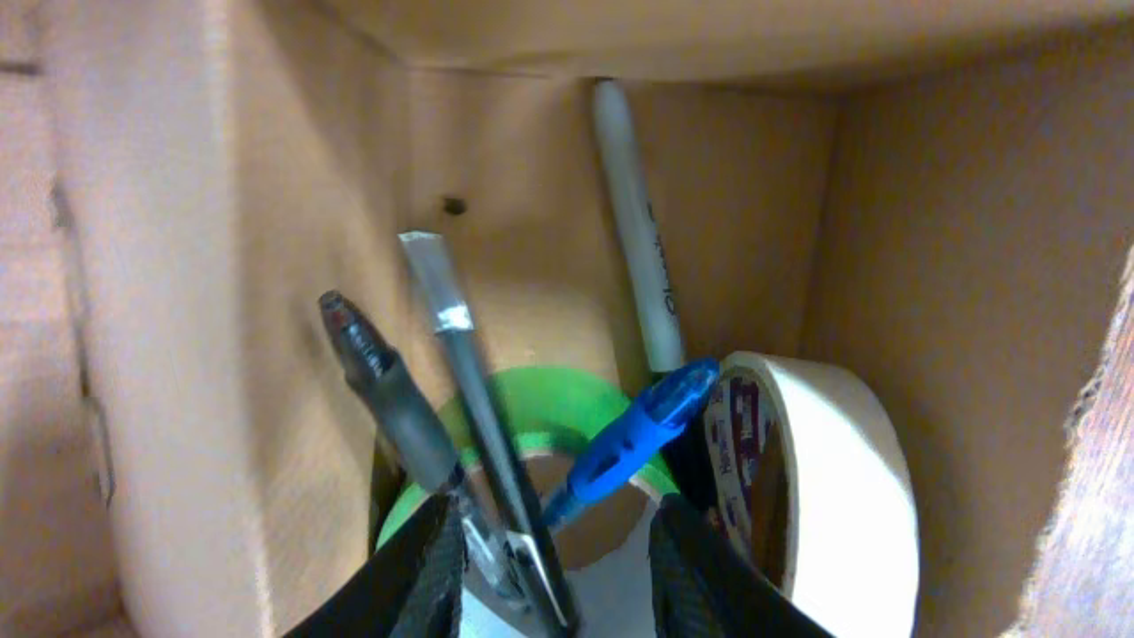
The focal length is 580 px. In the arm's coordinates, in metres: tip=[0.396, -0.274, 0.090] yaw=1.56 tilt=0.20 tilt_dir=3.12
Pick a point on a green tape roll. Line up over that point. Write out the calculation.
Green tape roll: pixel (560, 404)
Going straight down, the gripper lands at: (565, 350)
Gap right in the picture ≈ -0.002 m
Gap up in the picture ≈ -0.008 m
Picture right, in the arm's axes = (cos(yaw), sin(yaw)) = (cos(1.56), sin(1.56)) = (0.011, 1.000)
Picture up, in the arm's axes = (-sin(yaw), cos(yaw)) = (-1.000, 0.011)
Move = gap right × picture right + gap up × picture up = -0.002 × (0.011, 1.000) + (-0.008) × (-1.000, 0.011) = (0.008, -0.002) m
New position = tip + move = (0.396, -0.274) + (0.008, -0.002) = (0.404, -0.276) m
Length of the move = √(0.008² + (-0.002)²) = 0.008 m
Lined up already (within 0.02 m)? 0.008 < 0.02, so yes
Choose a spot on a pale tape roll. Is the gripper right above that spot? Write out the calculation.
Pale tape roll: pixel (853, 514)
Going straight down, the gripper lands at: (565, 350)
Gap right in the picture ≈ 0.056 m
Gap up in the picture ≈ -0.007 m
Picture right, in the arm's axes = (cos(yaw), sin(yaw)) = (cos(1.56), sin(1.56)) = (0.011, 1.000)
Picture up, in the arm's axes = (-sin(yaw), cos(yaw)) = (-1.000, 0.011)
Move = gap right × picture right + gap up × picture up = 0.056 × (0.011, 1.000) + (-0.007) × (-1.000, 0.011) = (0.008, 0.056) m
New position = tip + move = (0.396, -0.274) + (0.008, 0.056) = (0.404, -0.218) m
Length of the move = √(0.008² + 0.056²) = 0.057 m
Lined up (within 0.02 m)? 0.057 ≥ 0.02, so no
